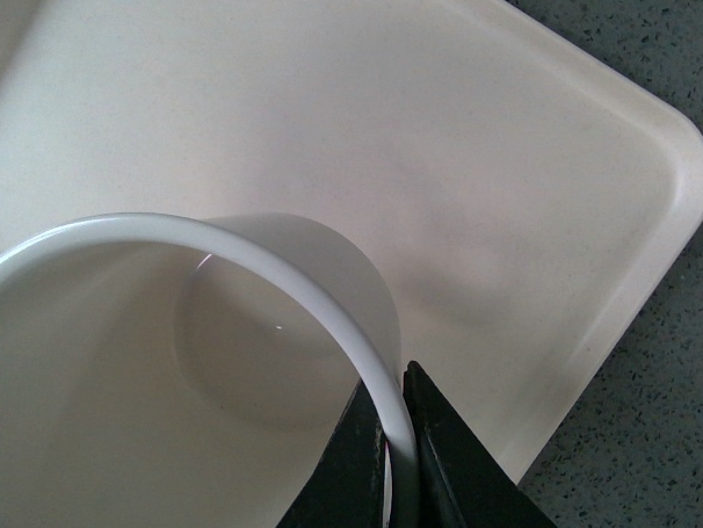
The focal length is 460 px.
From the look of it, the plate at (542, 187) is 20.2 cm from the camera.
Along the camera's viewing axis, pixel (302, 43) is 20.4 cm out.
Of pixel (671, 52) and pixel (268, 436), the more remote from the camera is pixel (671, 52).
